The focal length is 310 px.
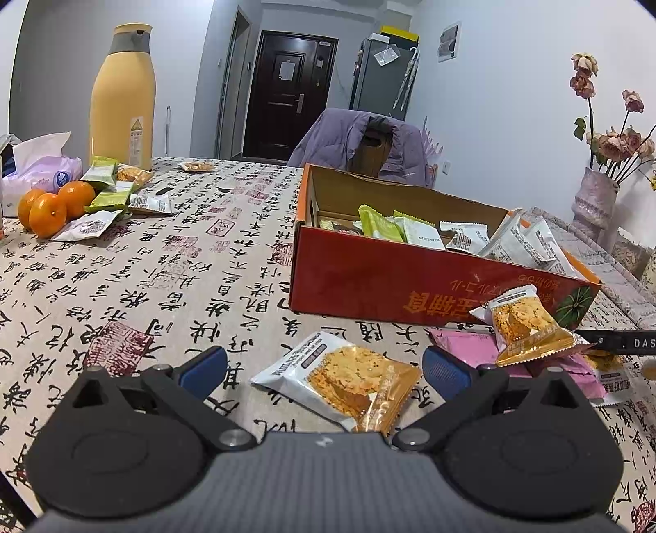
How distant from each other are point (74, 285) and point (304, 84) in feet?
15.57

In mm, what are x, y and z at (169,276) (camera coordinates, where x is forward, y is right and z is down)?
(237, -132, 3)

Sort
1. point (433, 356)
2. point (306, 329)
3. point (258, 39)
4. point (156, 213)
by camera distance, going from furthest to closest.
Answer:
point (258, 39), point (156, 213), point (306, 329), point (433, 356)

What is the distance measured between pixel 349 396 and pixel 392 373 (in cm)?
3.0

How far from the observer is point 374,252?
0.20 metres

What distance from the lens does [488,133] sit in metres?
1.37

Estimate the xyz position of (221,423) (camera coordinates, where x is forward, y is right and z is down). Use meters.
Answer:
(0.063, -0.025, 0.035)

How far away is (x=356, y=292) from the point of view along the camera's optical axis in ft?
0.72

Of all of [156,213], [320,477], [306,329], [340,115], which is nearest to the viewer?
[320,477]

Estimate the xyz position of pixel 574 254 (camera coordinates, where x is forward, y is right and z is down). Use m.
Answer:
(0.569, 0.611, -0.047)

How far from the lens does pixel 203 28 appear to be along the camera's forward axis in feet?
6.03

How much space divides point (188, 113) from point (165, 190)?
2397 mm

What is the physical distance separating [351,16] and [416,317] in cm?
498.7

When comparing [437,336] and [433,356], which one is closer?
[433,356]

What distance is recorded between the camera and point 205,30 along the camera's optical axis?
1.85m

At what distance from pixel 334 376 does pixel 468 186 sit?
174.2cm

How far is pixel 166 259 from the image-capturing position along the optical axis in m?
0.26

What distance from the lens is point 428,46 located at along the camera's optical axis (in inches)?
84.84

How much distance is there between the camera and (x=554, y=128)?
87.5 cm

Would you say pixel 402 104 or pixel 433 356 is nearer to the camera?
pixel 433 356

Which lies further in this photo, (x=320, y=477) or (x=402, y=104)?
(x=402, y=104)

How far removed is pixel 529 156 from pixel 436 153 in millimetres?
1039

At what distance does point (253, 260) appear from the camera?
0.29 meters
